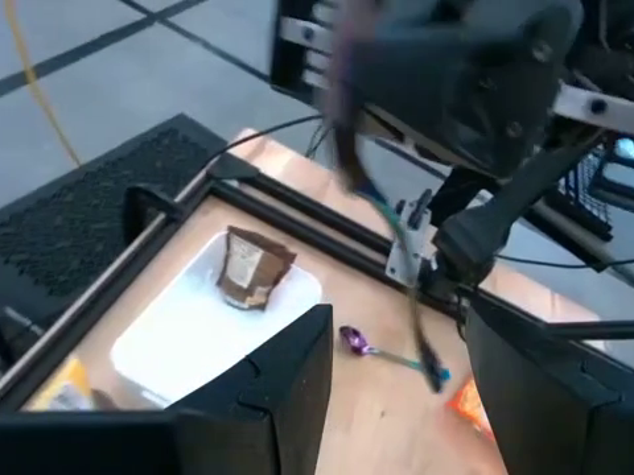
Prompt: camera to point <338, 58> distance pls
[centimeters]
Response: ~10.3 cm.

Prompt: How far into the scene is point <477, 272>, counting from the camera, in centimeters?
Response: ~58.3 cm.

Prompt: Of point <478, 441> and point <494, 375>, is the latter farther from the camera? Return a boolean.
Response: False

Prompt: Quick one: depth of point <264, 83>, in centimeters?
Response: ~243.6 cm.

